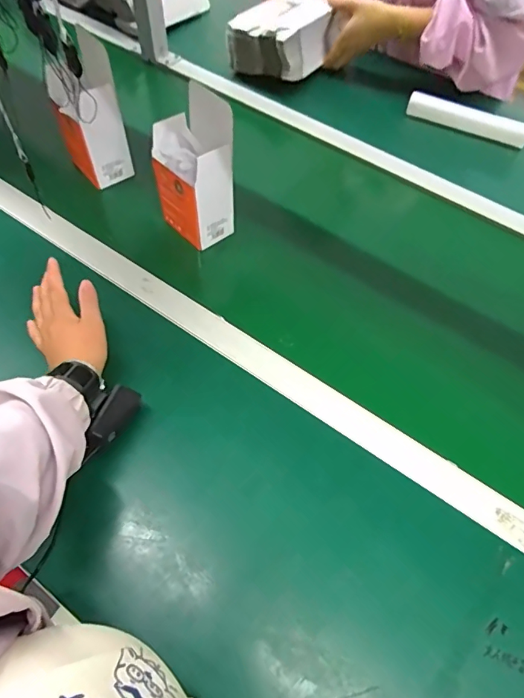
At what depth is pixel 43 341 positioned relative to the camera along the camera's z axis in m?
0.526

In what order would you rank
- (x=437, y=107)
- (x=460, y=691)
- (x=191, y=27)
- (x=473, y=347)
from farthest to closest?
1. (x=191, y=27)
2. (x=437, y=107)
3. (x=473, y=347)
4. (x=460, y=691)

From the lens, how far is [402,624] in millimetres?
396

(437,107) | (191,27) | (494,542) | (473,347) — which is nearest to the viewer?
(494,542)

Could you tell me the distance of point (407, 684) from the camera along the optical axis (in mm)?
370

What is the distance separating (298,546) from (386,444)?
0.143 metres

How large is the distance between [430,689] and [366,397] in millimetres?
374

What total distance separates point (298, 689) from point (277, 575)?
9.2 centimetres

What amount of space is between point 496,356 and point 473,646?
360 millimetres

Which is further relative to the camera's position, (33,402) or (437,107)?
(437,107)

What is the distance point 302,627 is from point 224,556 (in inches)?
3.72

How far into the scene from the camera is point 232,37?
87.8 centimetres

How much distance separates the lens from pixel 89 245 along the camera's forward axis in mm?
656

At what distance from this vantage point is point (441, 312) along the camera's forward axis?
2.103 feet

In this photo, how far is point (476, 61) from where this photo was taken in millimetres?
827

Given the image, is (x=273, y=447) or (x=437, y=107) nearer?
(x=273, y=447)

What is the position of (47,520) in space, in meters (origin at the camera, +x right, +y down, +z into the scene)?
(-0.171, 0.138, 0.363)

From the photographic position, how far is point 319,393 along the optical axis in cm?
51.0

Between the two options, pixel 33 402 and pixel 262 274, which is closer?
pixel 33 402

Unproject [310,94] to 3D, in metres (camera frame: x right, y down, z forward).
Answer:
(0.094, -0.477, 0.917)

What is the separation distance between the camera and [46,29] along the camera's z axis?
351mm

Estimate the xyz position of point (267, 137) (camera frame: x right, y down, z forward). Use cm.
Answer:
(1.3, -43.9, 101.0)

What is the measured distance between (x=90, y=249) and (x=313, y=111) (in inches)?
20.97
